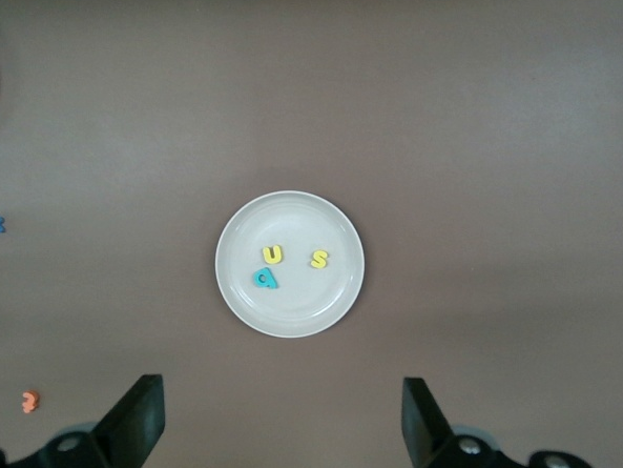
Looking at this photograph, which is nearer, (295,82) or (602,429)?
(295,82)

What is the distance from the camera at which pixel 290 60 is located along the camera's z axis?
0.540m

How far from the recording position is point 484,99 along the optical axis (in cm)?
53.9

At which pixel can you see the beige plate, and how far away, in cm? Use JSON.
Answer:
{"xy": [291, 311], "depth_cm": 56.7}

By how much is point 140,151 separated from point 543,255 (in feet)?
1.881

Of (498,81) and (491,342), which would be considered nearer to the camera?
(498,81)

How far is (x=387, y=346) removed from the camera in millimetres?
575

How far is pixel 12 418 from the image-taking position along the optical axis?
1.970ft

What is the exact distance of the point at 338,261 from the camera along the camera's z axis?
0.556m

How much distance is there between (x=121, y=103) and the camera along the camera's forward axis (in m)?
0.550

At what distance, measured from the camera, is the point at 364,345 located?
1.890 feet

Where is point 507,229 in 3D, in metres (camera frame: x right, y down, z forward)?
(0.270, -0.006, 0.555)

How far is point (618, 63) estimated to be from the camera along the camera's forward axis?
531mm

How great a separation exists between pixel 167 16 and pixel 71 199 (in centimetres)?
28.1

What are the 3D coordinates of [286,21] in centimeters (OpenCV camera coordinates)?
(-3.3, -27.9, 53.5)

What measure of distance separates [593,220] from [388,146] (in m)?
0.300

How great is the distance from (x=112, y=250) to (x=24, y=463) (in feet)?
1.671
